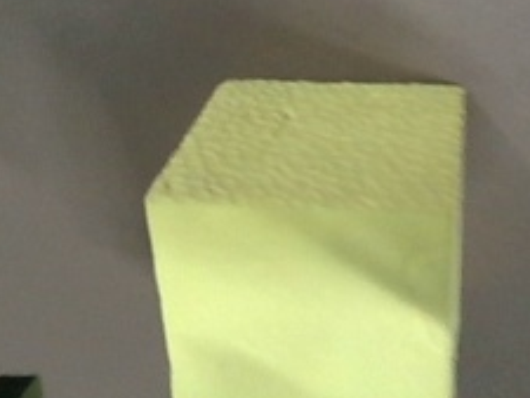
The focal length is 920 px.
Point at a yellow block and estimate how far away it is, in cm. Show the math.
Location: (309, 269)
Opposite edges: (155, 270), (461, 276)
Size in pixels = √((461 − 155)² + (276 − 270)²) = 306 px
True size ≈ 5.9 cm
Depth = focal length × true size / size in pixels = 920 × 5.9 / 306 = 17.7 cm
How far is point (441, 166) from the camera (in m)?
0.184
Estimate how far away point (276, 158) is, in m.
0.187
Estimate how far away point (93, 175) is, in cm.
24.4
